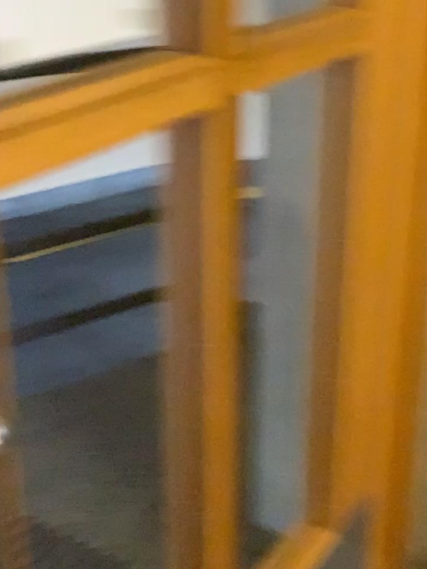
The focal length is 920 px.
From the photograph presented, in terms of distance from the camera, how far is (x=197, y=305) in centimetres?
110

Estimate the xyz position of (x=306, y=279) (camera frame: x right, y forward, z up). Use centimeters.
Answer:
(18, 174, 1)

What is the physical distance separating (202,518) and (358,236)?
483 millimetres

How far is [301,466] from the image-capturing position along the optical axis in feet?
6.30

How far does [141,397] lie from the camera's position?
2.62 meters

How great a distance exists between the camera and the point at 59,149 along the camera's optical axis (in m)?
0.80

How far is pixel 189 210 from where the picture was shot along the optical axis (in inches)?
41.2

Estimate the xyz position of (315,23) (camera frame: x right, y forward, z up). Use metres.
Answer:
(0.13, 1.17, 0.34)

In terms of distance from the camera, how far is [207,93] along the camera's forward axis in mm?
973

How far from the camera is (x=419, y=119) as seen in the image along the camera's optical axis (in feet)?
5.02

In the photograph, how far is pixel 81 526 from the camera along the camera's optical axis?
6.97 ft

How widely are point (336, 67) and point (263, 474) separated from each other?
3.64 ft

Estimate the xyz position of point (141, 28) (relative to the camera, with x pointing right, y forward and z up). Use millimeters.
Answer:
(-74, 922, 260)

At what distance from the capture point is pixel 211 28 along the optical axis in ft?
3.18
